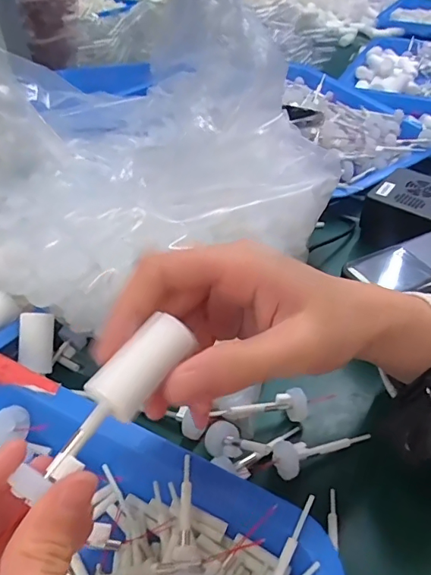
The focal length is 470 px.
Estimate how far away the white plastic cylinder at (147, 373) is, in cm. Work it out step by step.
Opposite edges: (184, 324), (106, 406)
Real size ≈ 4.2 cm
Size in pixels = √((184 - 106)² + (406 - 324)²) = 113 px
Depth = focal length · real size / size in pixels = 470 · 4.2 / 113 = 17.5 cm
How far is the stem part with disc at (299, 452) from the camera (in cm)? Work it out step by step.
Opposite edges: (282, 478), (368, 433)
Real size ≈ 5.8 cm
Size in pixels = √((368 - 282)² + (478 - 433)²) = 97 px
Depth = focal length · real size / size in pixels = 470 · 5.8 / 97 = 28.1 cm
